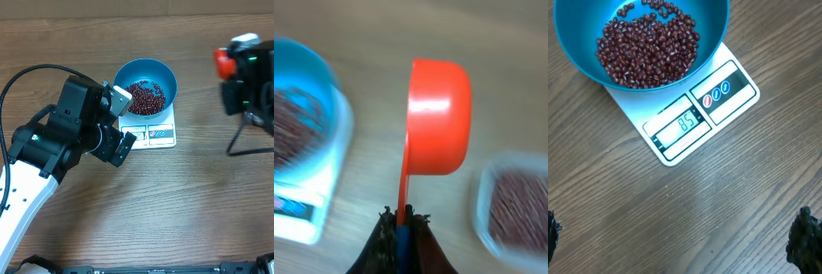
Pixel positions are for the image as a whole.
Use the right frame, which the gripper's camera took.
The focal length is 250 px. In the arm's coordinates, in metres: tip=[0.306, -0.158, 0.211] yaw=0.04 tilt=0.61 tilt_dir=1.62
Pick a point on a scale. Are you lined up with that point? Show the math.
Scale: pixel (715, 93)
Where the gripper would land, going straight down: (677, 191)
Offset right in the picture: about 0.047 m
Offset up in the picture: about 0.121 m
Picture right, in the arm's axes = (cos(yaw), sin(yaw)) = (cos(0.04), sin(0.04)) = (0.999, 0.040)
Picture up, in the arm's axes = (-sin(yaw), cos(yaw)) = (-0.040, 0.999)
Move = offset right * picture right + offset up * picture up = 0.047 * (0.999, 0.040) + 0.121 * (-0.040, 0.999) = (0.042, 0.123) m
Goal = tip + move = (0.306, -0.158) + (0.042, 0.123) = (0.348, -0.035) m
Length of the move = sqrt(0.042^2 + 0.123^2) = 0.130 m
Lined up (within 0.02 m)? 0.130 >= 0.02, so no
